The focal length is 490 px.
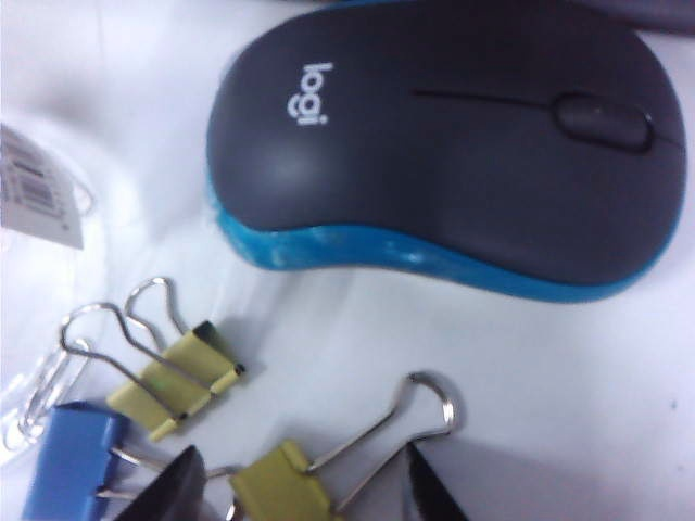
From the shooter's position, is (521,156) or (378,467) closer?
(521,156)

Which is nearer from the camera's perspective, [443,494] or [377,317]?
[443,494]

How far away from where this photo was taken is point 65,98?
0.146 metres

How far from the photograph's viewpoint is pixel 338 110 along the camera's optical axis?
83 mm

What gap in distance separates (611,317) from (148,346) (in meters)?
0.108

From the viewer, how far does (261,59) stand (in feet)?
0.310

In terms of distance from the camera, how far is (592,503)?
0.317ft

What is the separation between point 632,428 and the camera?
3.83 inches

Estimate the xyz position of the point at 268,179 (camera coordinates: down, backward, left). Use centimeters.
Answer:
(-1.4, -8.9, 1.5)

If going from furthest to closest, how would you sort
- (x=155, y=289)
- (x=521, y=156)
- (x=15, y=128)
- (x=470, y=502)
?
(x=15, y=128), (x=155, y=289), (x=470, y=502), (x=521, y=156)

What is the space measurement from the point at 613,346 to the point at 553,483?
0.030 metres

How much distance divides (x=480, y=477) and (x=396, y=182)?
0.064 m

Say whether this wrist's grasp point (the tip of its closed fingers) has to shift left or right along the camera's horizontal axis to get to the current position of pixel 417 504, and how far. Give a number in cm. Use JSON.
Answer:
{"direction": "right", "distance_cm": 2.0}

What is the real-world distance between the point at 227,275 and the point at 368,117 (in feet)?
0.199

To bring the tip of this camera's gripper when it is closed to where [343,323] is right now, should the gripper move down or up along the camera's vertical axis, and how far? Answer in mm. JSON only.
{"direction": "up", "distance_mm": 22}

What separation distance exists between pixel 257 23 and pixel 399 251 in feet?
0.285

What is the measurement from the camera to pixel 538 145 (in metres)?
0.081

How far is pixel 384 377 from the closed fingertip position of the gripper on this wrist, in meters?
0.024

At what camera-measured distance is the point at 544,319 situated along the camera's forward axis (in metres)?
0.105

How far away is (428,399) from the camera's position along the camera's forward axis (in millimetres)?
107

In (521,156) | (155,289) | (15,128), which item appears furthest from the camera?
(15,128)

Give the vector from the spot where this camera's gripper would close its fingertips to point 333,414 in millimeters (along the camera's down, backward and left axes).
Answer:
(-2, -15, -4)

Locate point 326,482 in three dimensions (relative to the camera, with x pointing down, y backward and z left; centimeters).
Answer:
(4.9, -10.8, 0.6)

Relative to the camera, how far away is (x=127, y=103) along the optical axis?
0.140m

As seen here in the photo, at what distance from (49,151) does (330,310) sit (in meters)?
0.097

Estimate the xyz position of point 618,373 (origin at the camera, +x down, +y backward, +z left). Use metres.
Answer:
(0.023, -0.100, -0.053)

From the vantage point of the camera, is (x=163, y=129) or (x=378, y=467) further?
(x=163, y=129)
